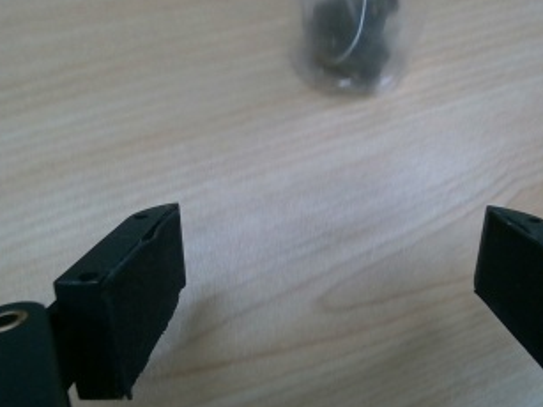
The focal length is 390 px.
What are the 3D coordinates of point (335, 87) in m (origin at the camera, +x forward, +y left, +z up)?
(0.153, -0.026, 0.047)

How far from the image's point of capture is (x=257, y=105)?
0.490ft

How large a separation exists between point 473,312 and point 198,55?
0.462 feet

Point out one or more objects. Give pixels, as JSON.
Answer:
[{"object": "clear plastic cup", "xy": [347, 45]}]

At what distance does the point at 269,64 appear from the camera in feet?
0.525

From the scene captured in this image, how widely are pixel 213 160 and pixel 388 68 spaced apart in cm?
8.4

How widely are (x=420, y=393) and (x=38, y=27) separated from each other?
205 millimetres

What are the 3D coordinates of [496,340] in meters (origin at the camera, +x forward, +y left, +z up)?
(0.105, -0.064, -0.039)

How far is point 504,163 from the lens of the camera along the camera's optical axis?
13.4 centimetres

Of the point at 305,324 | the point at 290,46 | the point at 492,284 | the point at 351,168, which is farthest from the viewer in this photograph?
the point at 290,46

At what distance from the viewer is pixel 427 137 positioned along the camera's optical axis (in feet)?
0.460

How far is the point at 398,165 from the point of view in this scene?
0.134 meters

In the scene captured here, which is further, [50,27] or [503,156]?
[50,27]

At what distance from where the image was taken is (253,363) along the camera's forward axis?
10.4 cm

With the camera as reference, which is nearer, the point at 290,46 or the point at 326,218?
the point at 326,218

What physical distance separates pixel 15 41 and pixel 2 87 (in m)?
0.027

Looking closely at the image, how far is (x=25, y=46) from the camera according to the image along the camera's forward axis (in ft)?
0.549

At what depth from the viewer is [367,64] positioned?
0.158m
